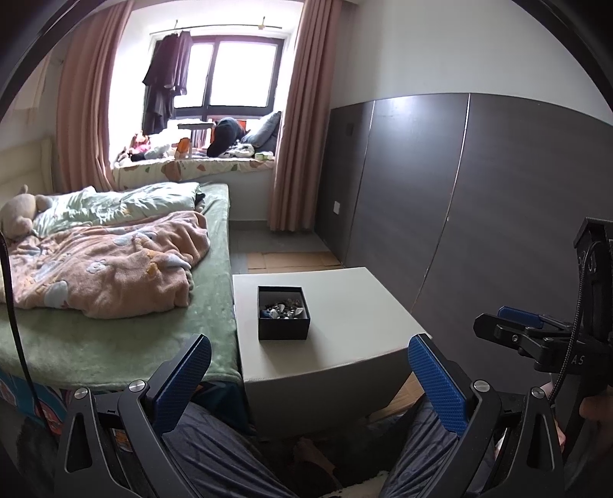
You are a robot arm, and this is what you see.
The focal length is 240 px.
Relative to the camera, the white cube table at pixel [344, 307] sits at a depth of 592 mm.
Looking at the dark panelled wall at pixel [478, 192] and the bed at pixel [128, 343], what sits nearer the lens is the bed.
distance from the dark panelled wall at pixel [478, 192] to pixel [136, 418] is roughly 943 mm
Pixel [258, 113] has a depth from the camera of 2345 mm.
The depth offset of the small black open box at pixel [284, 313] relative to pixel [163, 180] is -1125 mm.
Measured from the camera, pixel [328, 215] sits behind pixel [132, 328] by 1515 mm.
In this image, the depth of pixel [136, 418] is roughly 47 mm.
